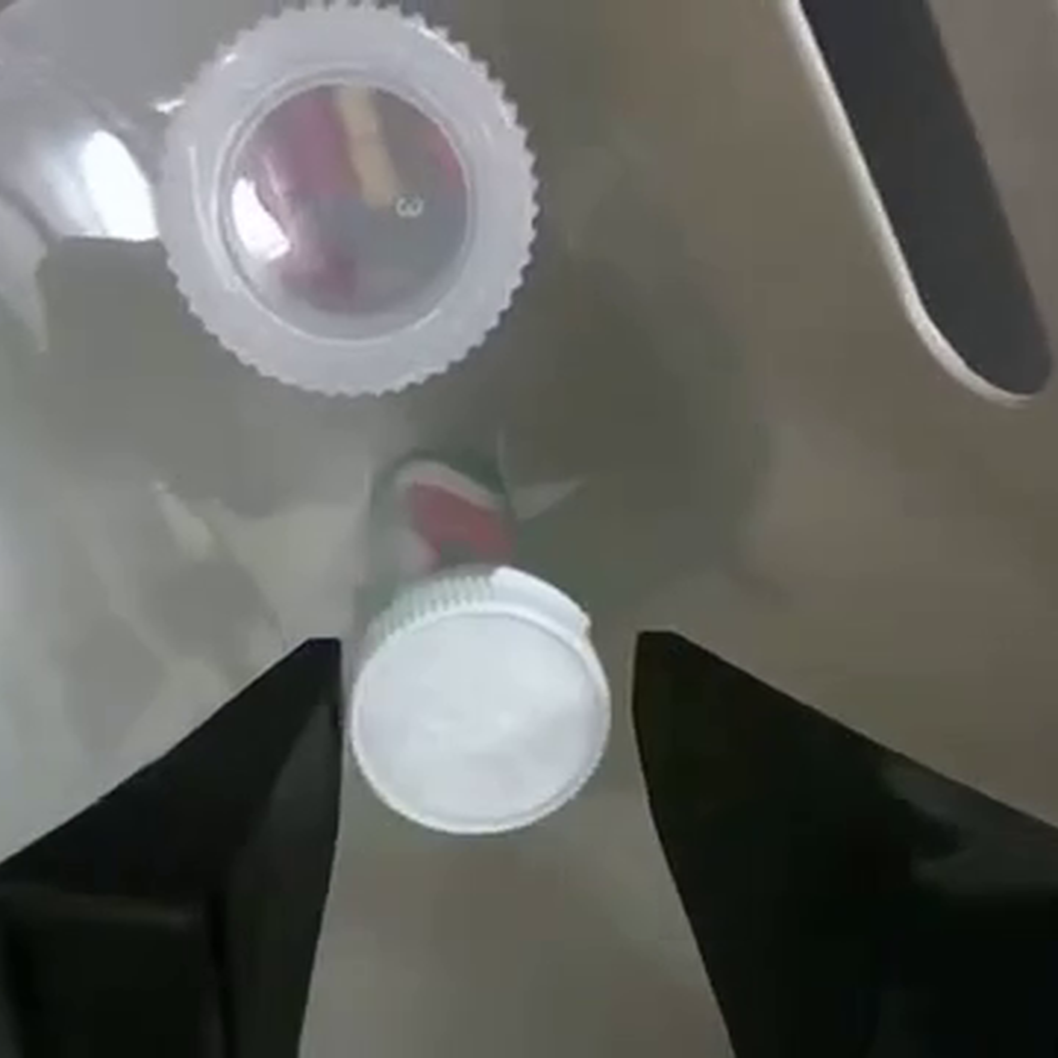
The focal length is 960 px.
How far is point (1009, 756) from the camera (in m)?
0.095
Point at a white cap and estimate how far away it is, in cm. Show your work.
Pixel: (477, 721)
Endpoints: (350, 740), (601, 664)
Apparent size = √((601 − 350)² + (740 − 664)²) = 262 px
Physical size ≈ 2.5 cm
Depth = focal length × physical size ÷ apparent size = 960 × 2.5 ÷ 262 = 9.2 cm
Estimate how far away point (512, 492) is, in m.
0.144
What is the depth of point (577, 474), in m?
0.143
